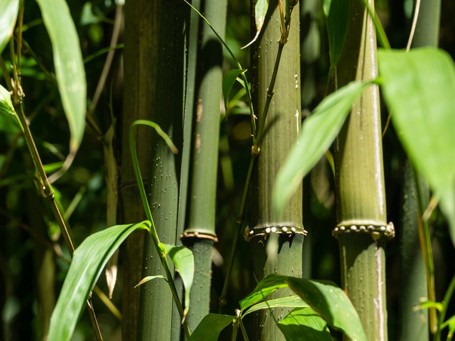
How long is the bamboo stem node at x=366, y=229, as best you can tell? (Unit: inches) 1.8 inches.
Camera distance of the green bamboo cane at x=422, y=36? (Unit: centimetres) 108.5 centimetres.
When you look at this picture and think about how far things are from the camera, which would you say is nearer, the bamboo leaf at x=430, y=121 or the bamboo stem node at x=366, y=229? The bamboo leaf.
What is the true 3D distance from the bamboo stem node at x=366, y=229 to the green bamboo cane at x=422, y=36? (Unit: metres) 0.325 metres.
